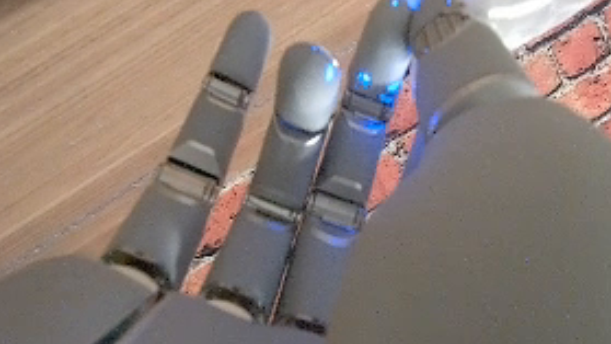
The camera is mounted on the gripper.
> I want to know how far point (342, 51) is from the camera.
446 mm
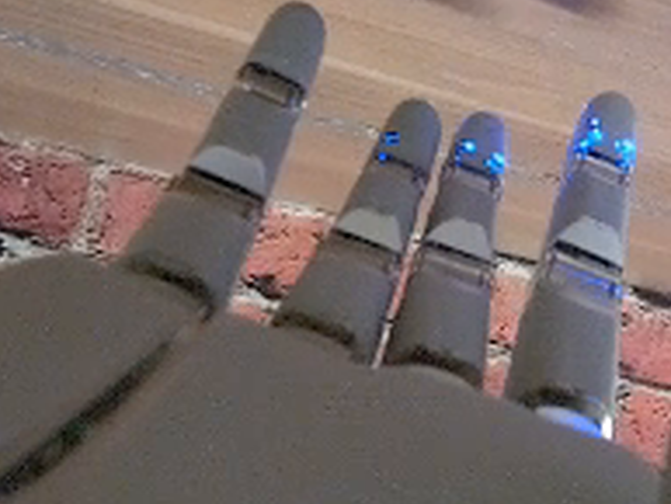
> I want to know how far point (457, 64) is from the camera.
253 mm
